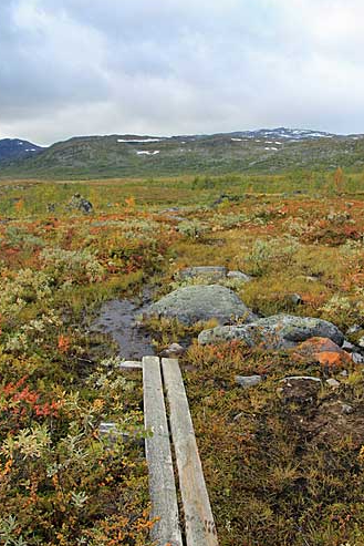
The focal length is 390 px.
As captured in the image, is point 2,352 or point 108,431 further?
point 2,352

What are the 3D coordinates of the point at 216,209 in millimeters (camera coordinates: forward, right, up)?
(34271, 3015, 5556)

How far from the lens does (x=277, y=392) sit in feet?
22.2

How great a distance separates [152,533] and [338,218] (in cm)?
2164

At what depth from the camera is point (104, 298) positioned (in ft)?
40.2

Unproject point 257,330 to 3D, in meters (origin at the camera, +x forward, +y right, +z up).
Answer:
(8.84, 1.68, -1.28)

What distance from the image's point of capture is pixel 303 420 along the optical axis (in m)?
6.03

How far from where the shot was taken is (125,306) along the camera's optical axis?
1182 cm

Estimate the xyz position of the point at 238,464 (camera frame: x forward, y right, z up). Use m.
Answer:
(5.21, 0.73, -2.46)

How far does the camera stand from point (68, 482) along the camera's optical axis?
4.78 meters

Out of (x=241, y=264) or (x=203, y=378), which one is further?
(x=241, y=264)

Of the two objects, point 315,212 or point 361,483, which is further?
point 315,212

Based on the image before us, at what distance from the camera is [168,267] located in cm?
1569

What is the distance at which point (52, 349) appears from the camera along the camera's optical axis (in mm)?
8394

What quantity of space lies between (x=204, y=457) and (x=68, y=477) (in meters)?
1.72

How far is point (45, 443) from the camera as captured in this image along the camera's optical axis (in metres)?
5.13

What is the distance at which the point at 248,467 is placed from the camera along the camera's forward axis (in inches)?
203

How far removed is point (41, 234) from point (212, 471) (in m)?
19.0

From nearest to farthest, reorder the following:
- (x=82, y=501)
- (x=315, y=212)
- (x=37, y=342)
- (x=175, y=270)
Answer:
(x=82, y=501)
(x=37, y=342)
(x=175, y=270)
(x=315, y=212)

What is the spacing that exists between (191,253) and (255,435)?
1270 cm

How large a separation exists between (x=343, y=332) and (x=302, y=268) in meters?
5.54

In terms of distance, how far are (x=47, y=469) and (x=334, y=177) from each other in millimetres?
64080

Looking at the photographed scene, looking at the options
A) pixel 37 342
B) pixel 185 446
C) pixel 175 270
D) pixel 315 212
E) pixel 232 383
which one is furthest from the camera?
pixel 315 212
